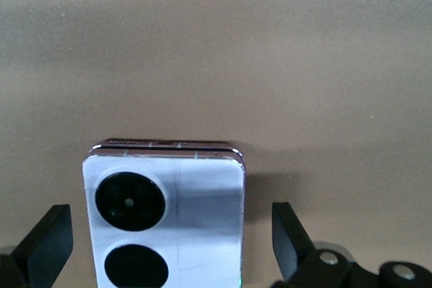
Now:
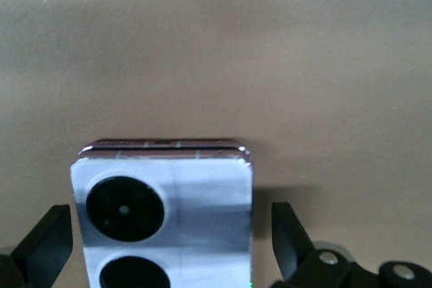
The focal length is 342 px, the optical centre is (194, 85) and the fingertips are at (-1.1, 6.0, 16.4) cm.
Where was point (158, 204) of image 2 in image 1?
[160, 198]
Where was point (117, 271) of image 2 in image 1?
[120, 258]
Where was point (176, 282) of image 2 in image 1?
[173, 269]
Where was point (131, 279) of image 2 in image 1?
[133, 265]
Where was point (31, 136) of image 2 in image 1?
[46, 134]
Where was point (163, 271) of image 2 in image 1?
[162, 259]
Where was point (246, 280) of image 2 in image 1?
[237, 269]
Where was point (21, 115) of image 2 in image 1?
[38, 115]
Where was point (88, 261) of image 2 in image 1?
[95, 248]
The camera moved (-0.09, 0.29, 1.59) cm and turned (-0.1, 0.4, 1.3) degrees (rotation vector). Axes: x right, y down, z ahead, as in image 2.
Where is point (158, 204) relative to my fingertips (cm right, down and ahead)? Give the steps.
Match in image 1: (160, 198)
Lens distortion: small
With the camera's turn undone = (160, 198) rotated by (0.1, -0.4, -1.3) degrees = (160, 198)
Disparity in y = 198 - 204 = -6 px, too small to triangulate
Depth ≈ 13.5 cm
Right of the camera = (x - centre x) * depth / focal length = (158 - 194) * 13.5 / 342 = -1.4 cm
Down from the camera = (y - centre y) * depth / focal length = (204 - 85) * 13.5 / 342 = 4.7 cm
From the fingertips = (right, down, depth) - fingertips = (-1.4, 4.7, 13.5) - (-1.1, 6.0, 16.4) = (-0.3, -1.3, -2.9) cm
Between the fingers? maybe
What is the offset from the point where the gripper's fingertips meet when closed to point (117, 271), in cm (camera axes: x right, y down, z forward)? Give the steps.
Match in image 1: (120, 258)
Lens distortion: small
With the camera's turn undone = (120, 258) rotated by (0.1, -0.4, -1.3) degrees = (122, 259)
Disparity in y = 259 - 271 = -12 px
Pixels from centre = 259 - 85 = 174 px
Depth = (focal length * move down - pixels from centre * move ahead) / disparity = (342 * 0.29 - 174 * 1.59) / (-12) = (99.18 - 276.66) / (-12) = -177.48 / (-12) = 14.8 cm
Right of the camera ≈ -3.4 cm
Down from the camera ≈ 8.2 cm
From the fingertips = (right, down, depth) - fingertips = (-3.4, 8.2, 14.8) - (-1.1, 6.0, 16.4) = (-2.3, 2.2, -1.6) cm
Between the fingers? no
